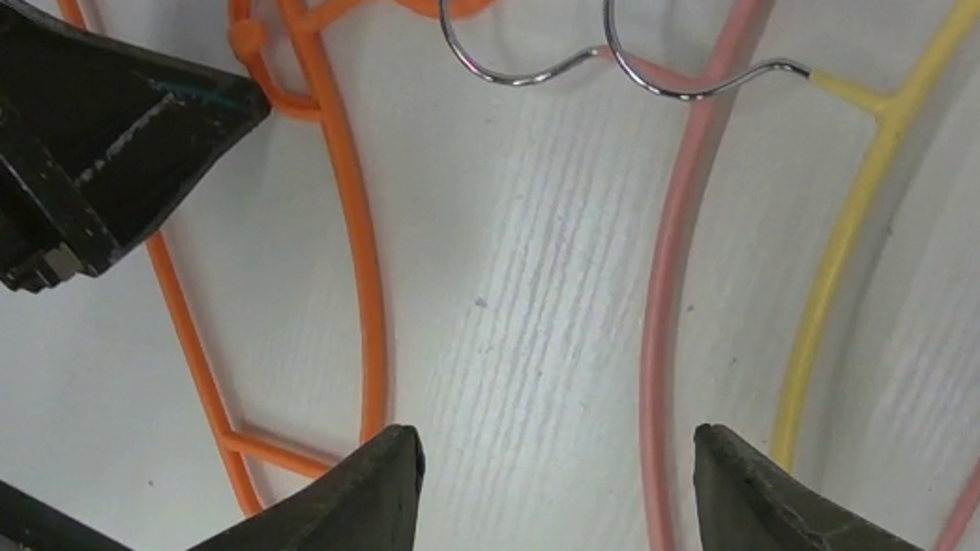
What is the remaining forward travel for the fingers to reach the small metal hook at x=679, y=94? 11.2 centimeters
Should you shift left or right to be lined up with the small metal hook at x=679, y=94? Right
